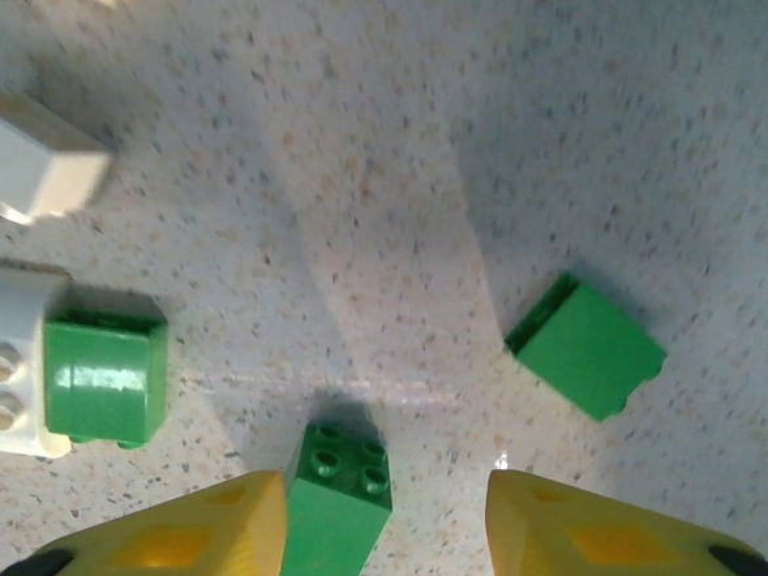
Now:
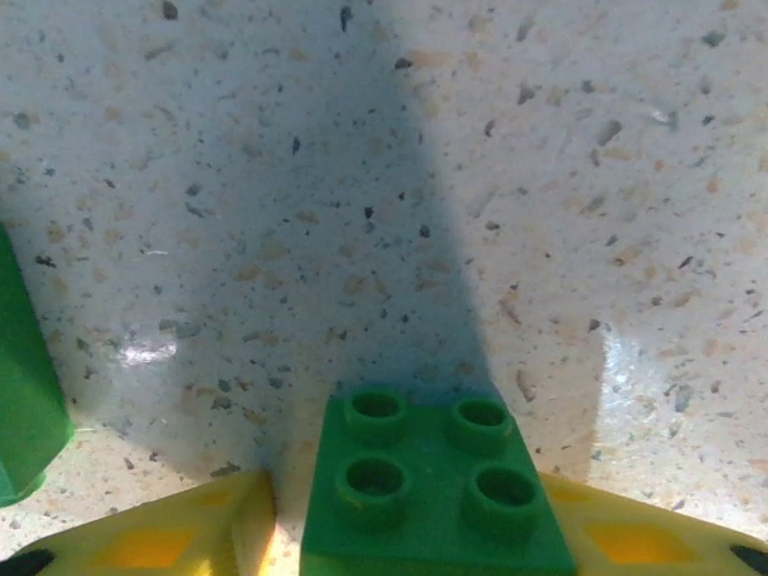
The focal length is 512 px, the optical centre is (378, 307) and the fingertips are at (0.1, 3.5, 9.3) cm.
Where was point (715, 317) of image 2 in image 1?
[469, 421]
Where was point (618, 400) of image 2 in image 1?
[425, 453]
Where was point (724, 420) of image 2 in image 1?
[472, 471]
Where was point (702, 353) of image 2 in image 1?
[463, 437]
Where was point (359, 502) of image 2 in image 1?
[319, 467]
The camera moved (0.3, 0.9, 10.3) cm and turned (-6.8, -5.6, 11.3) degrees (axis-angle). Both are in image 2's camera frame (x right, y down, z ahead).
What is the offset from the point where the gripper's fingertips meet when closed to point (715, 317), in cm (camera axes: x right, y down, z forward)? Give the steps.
Same point in image 1: (469, 421)
Lens distortion: small
Corrected for the turn = (469, 421) rotated by (6.8, 5.6, -11.3) degrees = (534, 336)
Disparity in x = 534 − 715 = -181 px
Pixels from centre = 534 − 378 = 156 px
Depth = (focal length × move right − pixels from centre × move ahead) ÷ disparity = (512 × 0.3 − 156 × 10.3) ÷ (-181) = (153.6 − 1606.8) ÷ (-181) = -1453.2 ÷ (-181) = 8.0 cm
Right of the camera = (x − centre x) × depth ÷ focal length = (715 − 378) × 8.0 ÷ 512 = 5.3 cm
Down from the camera = (y − centre y) × depth ÷ focal length = (317 − 307) × 8.0 ÷ 512 = 0.2 cm
Offset = (right, down, depth) − fingertips = (5.3, 0.2, 8.0) − (0.1, 3.5, 9.3) = (5.2, -3.3, -1.3) cm
Between the fingers? no
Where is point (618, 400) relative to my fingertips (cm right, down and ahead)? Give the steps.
Same point in image 1: (425, 453)
Lens distortion: small
Corrected for the turn = (425, 453) rotated by (6.8, 5.6, -11.3) degrees = (496, 375)
Disparity in x = 496 − 618 = -122 px
Pixels from centre = 496 − 378 = 118 px
Depth = (focal length × move right − pixels from centre × move ahead) ÷ disparity = (512 × 0.3 − 118 × 10.3) ÷ (-122) = (153.6 − 1215.4) ÷ (-122) = -1061.8 ÷ (-122) = 8.7 cm
Right of the camera = (x − centre x) × depth ÷ focal length = (618 − 378) × 8.7 ÷ 512 = 4.1 cm
Down from the camera = (y − centre y) × depth ÷ focal length = (400 − 307) × 8.7 ÷ 512 = 1.6 cm
Offset = (right, down, depth) − fingertips = (4.1, 1.6, 8.7) − (0.1, 3.5, 9.3) = (4.0, -1.9, -0.6) cm
Between the fingers? no
